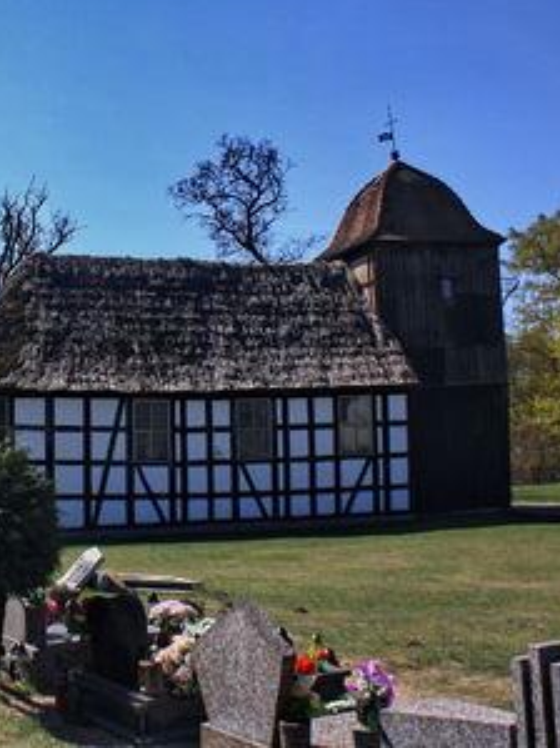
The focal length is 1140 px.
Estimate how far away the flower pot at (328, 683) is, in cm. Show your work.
Edge pixels: (311, 688), (347, 688)
Physical size ≈ 29.4 cm
Apparent size = 347 − 311 = 36 px
Distance = focal length × physical size / apparent size = 1140 × 29.4 / 36 = 931.0 cm
